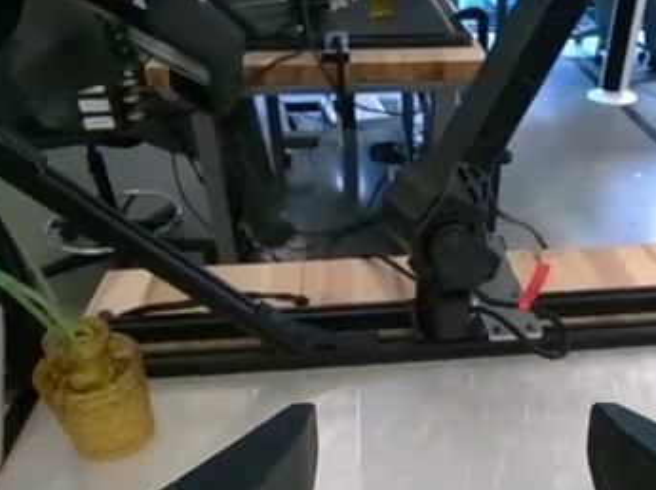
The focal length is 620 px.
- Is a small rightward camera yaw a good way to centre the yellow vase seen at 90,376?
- No.
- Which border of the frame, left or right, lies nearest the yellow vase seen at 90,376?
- Left.
